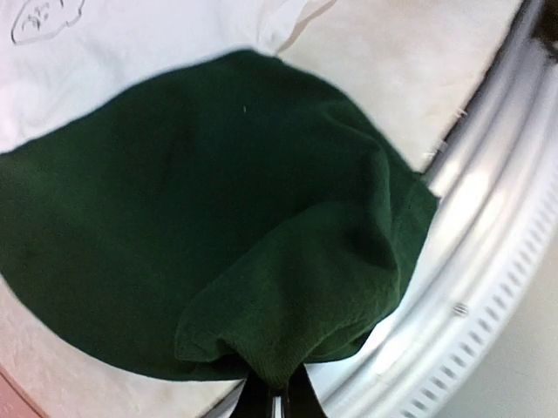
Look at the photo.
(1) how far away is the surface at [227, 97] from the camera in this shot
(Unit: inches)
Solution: roughly 6.6 inches
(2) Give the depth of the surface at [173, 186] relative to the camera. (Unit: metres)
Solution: roughly 0.163 metres
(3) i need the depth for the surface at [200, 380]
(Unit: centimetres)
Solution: roughly 16.2 centimetres
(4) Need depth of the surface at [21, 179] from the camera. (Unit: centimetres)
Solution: roughly 16.2 centimetres
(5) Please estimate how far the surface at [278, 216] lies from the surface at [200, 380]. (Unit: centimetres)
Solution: roughly 11.7 centimetres
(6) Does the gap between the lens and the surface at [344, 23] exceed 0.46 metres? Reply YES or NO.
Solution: NO
